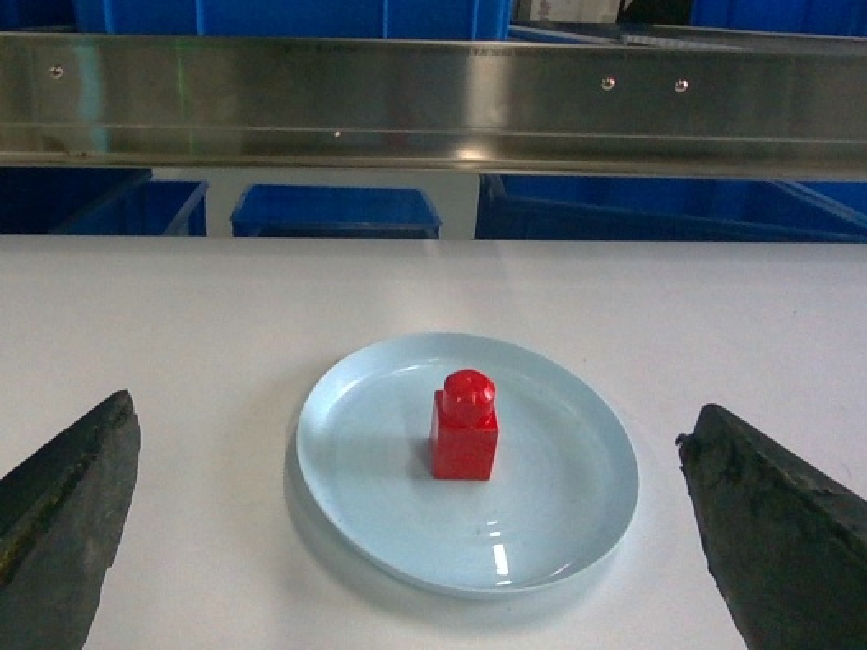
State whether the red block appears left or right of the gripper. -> right
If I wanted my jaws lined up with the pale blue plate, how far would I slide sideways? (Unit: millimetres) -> 8 millimetres left
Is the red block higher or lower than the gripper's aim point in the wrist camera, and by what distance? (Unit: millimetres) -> 167 millimetres down
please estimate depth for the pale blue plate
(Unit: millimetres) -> approximately 342 millimetres
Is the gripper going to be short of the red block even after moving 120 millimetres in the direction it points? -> yes
